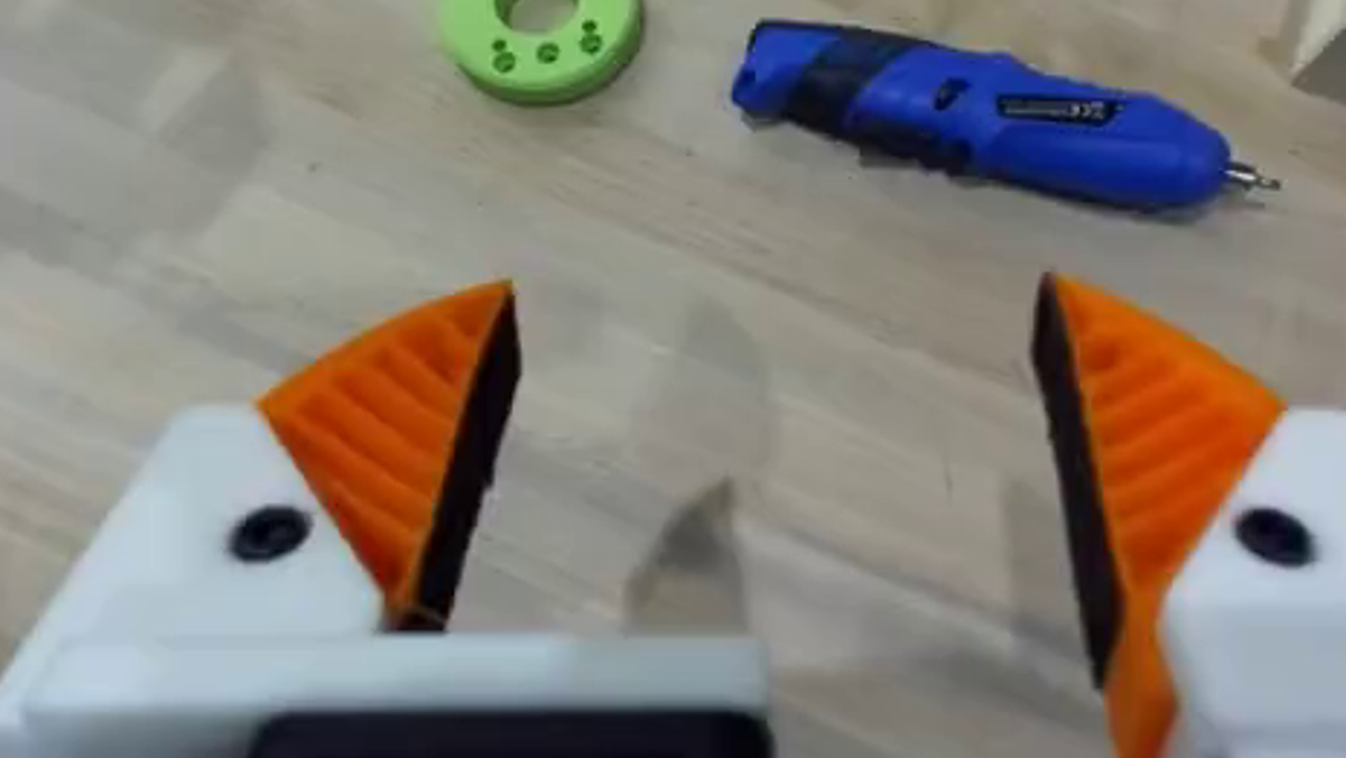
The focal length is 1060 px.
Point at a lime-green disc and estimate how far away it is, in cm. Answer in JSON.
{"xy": [548, 67], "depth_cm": 45.9}
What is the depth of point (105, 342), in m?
0.444
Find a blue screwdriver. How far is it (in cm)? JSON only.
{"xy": [942, 105], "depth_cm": 43.1}
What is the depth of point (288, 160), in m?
0.469
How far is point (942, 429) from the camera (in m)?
0.427
